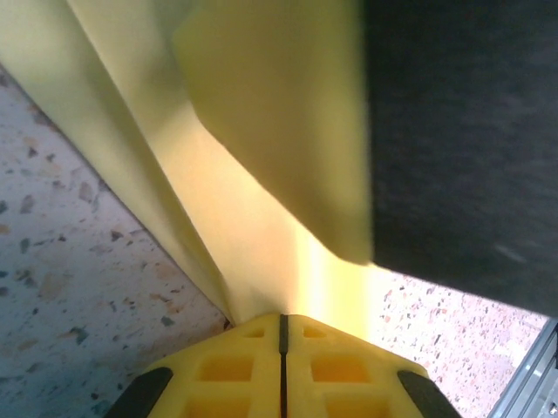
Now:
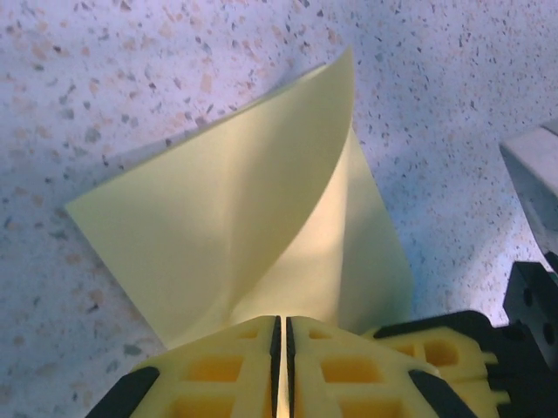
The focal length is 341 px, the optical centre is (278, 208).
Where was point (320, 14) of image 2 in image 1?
out of view
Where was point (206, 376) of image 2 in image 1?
on the gripper
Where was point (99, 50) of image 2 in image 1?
out of view
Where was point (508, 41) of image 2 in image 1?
out of view
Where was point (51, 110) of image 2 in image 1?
out of view
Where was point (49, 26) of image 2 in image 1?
out of view
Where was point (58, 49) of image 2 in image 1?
out of view
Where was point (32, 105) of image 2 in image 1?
out of view
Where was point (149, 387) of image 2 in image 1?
on the gripper
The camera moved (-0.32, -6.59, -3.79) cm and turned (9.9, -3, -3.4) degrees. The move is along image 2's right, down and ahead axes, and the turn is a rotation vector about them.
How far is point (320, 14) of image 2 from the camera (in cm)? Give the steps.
In image 1: out of view, so can't triangulate
Depth ≈ 12.1 cm
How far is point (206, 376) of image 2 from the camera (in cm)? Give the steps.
In image 1: it moves with the camera, so can't triangulate
Depth ≈ 7.1 cm
